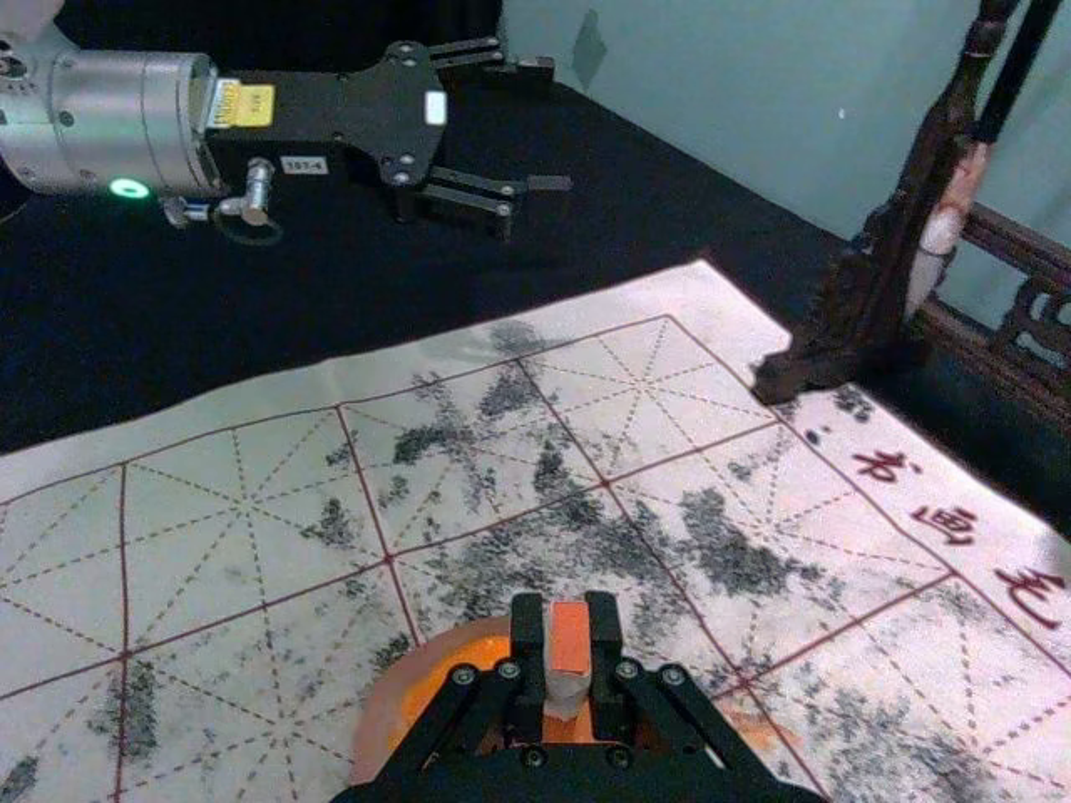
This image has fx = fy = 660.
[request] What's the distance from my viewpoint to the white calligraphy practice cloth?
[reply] 0.254 m
